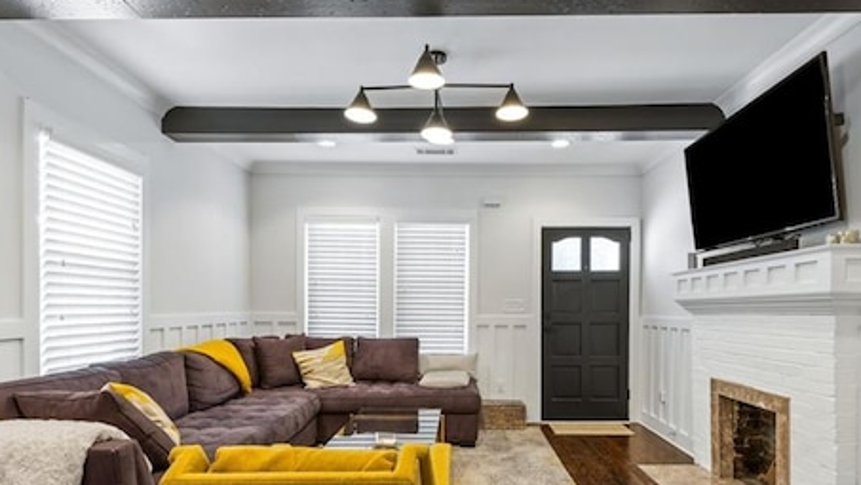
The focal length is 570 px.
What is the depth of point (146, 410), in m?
2.615
